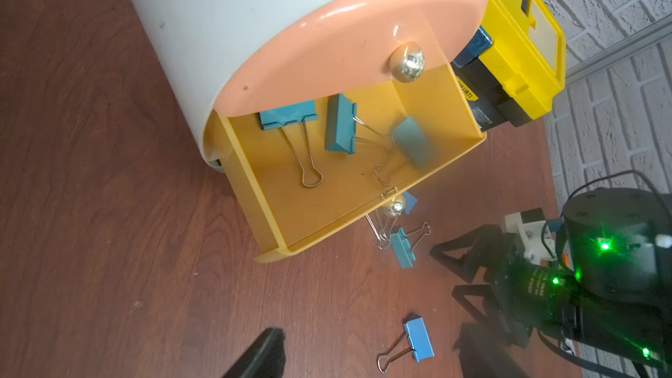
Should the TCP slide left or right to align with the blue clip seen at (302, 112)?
left
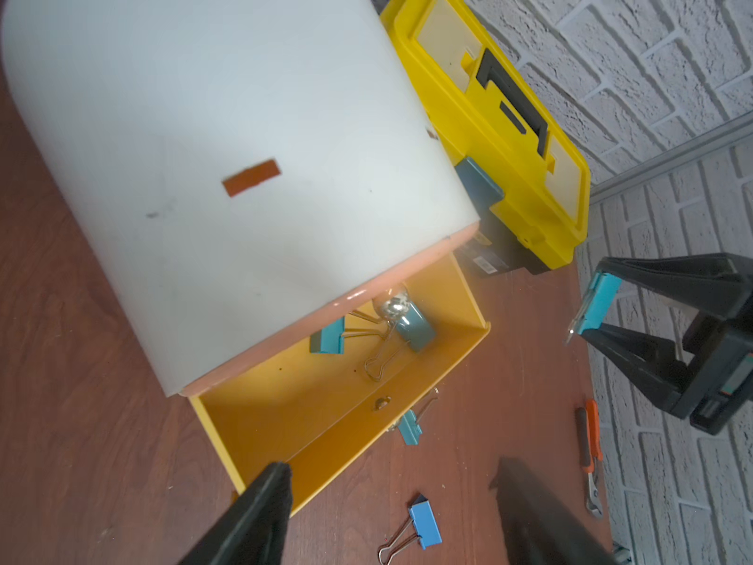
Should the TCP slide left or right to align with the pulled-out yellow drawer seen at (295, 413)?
left
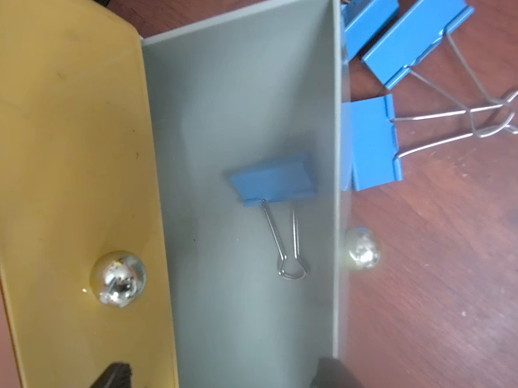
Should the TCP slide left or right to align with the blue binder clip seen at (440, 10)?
right
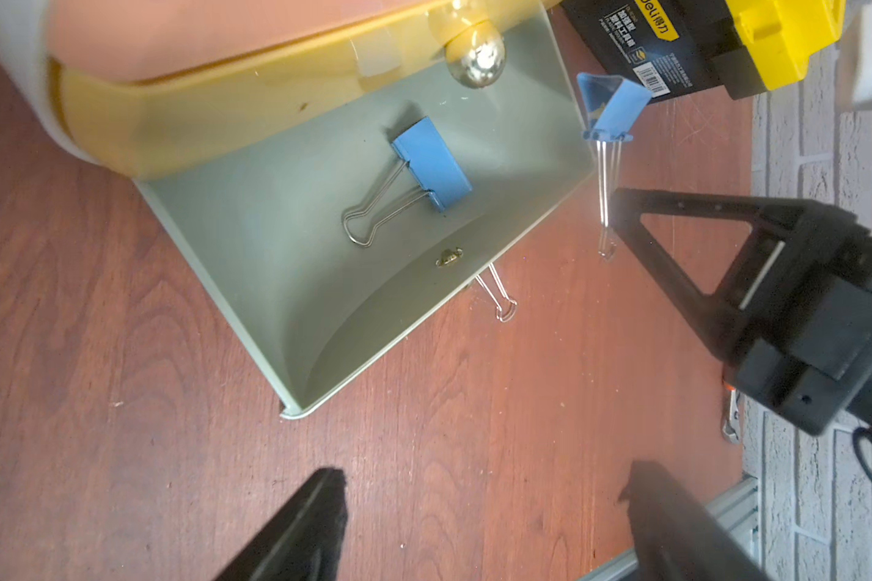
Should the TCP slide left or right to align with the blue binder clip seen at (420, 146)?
left
